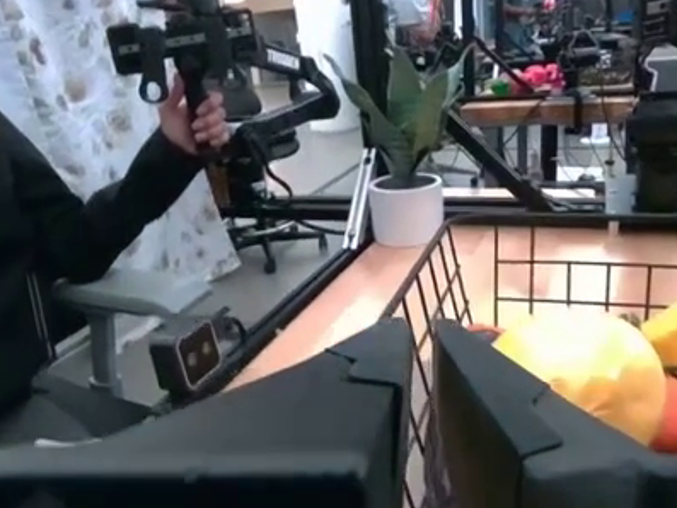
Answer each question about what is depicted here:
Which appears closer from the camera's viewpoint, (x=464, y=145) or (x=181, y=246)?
(x=464, y=145)

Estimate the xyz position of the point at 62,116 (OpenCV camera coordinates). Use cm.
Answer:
(-82.3, -41.1, 169.8)

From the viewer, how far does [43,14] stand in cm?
164.3

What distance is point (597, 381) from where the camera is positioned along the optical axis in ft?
0.728

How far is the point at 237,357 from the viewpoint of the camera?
48.0cm

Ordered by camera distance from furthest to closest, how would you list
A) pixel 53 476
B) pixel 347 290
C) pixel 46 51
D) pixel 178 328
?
pixel 46 51 > pixel 347 290 > pixel 178 328 > pixel 53 476

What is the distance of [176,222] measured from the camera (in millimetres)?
2186

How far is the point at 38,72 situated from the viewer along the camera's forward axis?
1.623 metres

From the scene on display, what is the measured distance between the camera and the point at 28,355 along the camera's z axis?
71.2 cm

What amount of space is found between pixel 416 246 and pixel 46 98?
140.3 centimetres

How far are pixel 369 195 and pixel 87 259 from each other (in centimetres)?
37.7

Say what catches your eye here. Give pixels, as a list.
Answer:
- basket (631, 227)

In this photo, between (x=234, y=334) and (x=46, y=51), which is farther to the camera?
(x=46, y=51)

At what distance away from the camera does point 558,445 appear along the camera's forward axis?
0.062m

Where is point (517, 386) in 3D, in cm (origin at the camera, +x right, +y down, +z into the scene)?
(2.6, 1.9, 7.9)

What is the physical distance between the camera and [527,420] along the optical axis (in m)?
0.068

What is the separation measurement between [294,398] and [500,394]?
2.9 centimetres

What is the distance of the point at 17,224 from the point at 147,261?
1.356 meters
